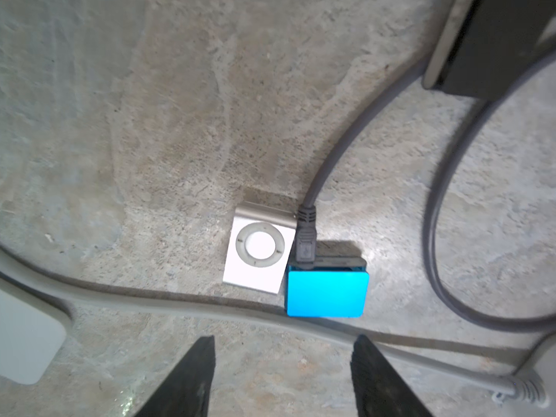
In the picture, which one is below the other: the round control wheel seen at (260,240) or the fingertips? the fingertips
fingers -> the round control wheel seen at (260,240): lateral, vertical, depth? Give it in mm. left by 11; up by 20; forward by 33
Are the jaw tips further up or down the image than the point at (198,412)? up
